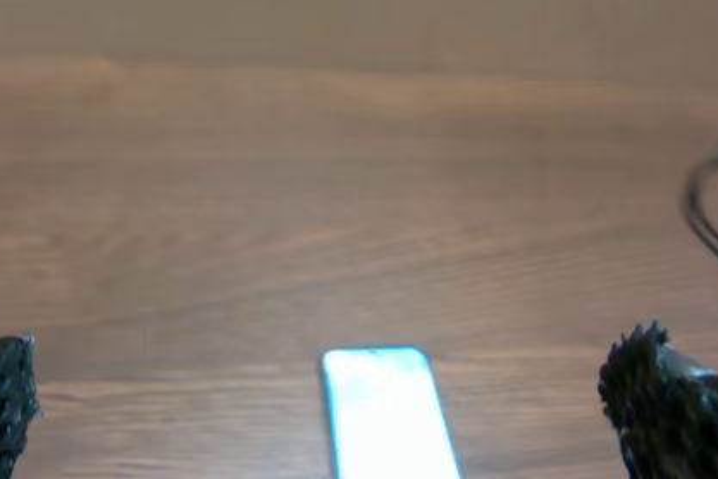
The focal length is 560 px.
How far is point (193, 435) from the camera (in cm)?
34.5
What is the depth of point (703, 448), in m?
0.073
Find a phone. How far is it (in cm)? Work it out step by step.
Position in the image: (393, 445)
Edges: (331, 422), (440, 408)
Size in the image = sqrt((440 - 331)^2 + (422 - 408)^2) = 110 px
True size ≈ 7.6 cm
Depth = focal length * true size / size in the image = 560 * 7.6 / 110 = 38.7 cm
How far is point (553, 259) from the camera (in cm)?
49.7
